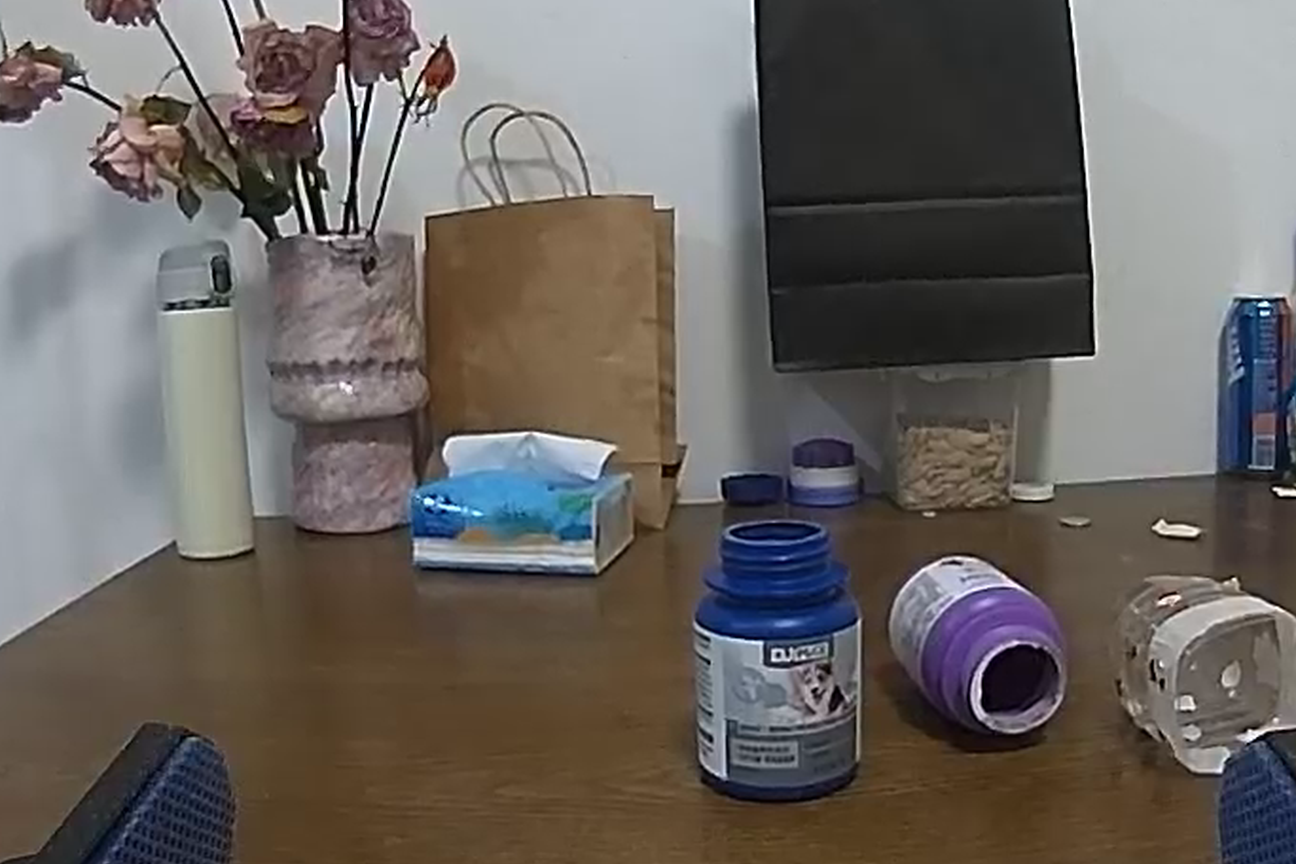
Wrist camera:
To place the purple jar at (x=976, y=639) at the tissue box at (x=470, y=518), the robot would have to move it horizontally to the left in the image.
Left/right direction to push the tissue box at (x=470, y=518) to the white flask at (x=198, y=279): left.
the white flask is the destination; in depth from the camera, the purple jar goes farther
